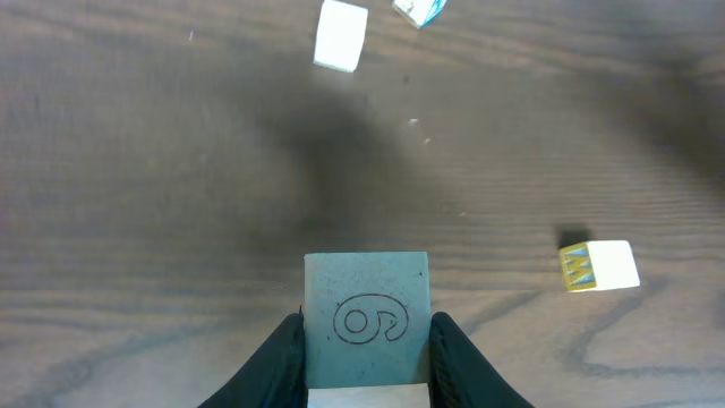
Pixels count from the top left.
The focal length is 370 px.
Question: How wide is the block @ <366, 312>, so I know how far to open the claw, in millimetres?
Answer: Close to 29 mm.

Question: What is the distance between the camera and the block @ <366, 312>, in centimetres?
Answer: Somewhere near 8 cm.

